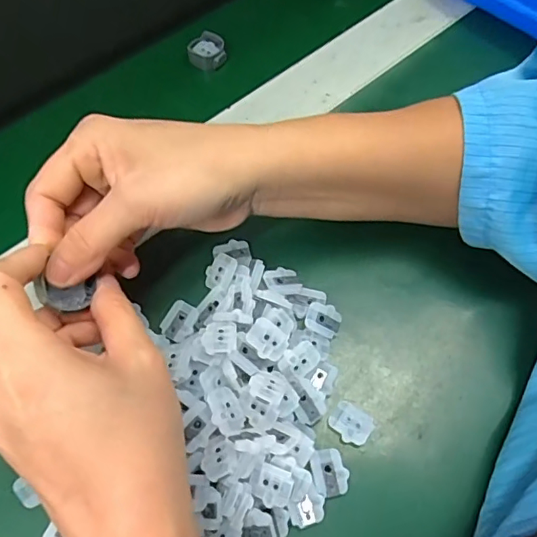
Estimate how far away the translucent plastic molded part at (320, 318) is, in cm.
28.3
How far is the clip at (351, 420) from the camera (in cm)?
26.2
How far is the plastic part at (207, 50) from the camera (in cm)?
39.3
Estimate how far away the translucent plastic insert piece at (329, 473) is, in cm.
24.9
